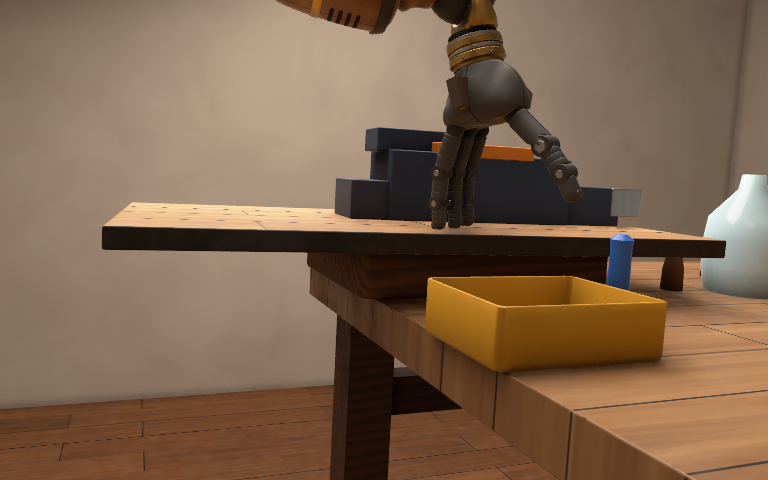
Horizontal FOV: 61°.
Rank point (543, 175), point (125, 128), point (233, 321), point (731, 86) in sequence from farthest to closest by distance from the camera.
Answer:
point (731, 86) → point (233, 321) → point (125, 128) → point (543, 175)

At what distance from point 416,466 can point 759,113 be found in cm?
261.6

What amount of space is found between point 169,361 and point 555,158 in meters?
2.239

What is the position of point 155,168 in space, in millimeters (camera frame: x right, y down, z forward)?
(-861, -270, 2454)

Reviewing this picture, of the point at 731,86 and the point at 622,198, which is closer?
the point at 622,198

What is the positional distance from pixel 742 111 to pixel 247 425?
2.952m

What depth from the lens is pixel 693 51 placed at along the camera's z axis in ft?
10.892

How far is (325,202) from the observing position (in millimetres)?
2709

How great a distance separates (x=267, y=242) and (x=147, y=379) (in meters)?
2.139

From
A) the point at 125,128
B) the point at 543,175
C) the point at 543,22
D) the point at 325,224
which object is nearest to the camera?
the point at 325,224

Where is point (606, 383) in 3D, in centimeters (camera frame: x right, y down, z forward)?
(16.0, 10.3, 46.7)

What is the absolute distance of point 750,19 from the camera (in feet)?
11.156

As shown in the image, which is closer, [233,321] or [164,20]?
[164,20]

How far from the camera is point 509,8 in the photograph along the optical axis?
2914 millimetres

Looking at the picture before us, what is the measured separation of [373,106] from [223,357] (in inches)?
47.40

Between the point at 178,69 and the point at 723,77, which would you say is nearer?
the point at 178,69

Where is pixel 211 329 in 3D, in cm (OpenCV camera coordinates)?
(-68.9, 35.7, 259.8)

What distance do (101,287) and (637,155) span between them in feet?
8.351

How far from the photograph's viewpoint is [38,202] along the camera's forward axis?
2.325 metres

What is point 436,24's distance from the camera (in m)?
2.797

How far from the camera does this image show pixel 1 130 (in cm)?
225.8

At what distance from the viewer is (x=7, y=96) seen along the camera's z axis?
2253 mm

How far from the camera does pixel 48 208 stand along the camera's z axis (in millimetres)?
2339
